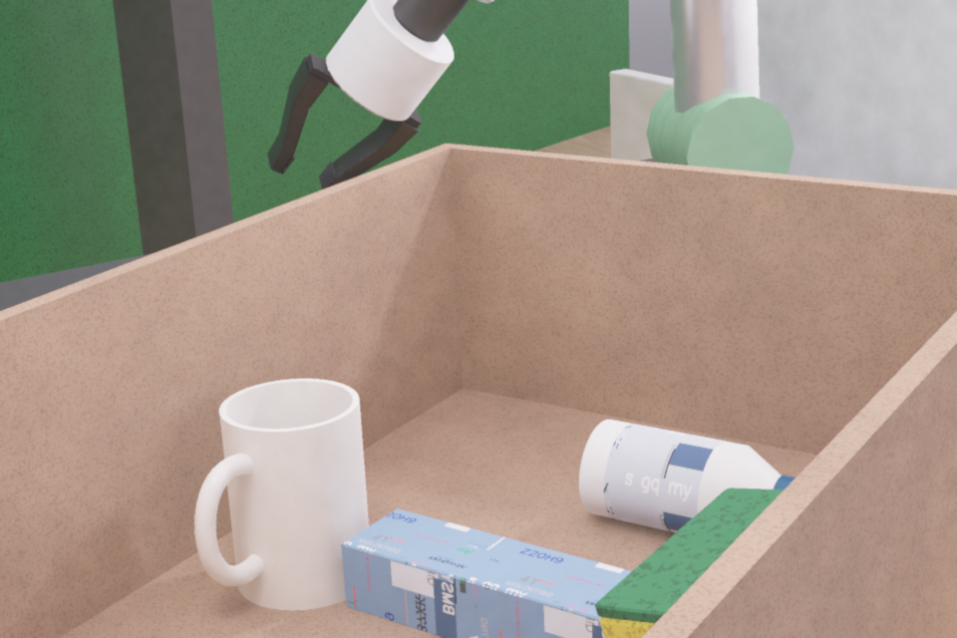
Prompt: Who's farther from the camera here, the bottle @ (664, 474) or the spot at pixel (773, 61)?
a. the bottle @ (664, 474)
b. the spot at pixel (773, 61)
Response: b.

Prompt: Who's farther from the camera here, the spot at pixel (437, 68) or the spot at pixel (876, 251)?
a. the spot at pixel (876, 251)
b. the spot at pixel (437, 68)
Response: b.

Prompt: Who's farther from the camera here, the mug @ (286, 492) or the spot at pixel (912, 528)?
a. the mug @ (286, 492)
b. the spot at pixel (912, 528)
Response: a.

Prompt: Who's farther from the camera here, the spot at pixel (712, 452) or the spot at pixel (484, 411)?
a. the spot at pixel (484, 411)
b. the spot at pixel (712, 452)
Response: a.

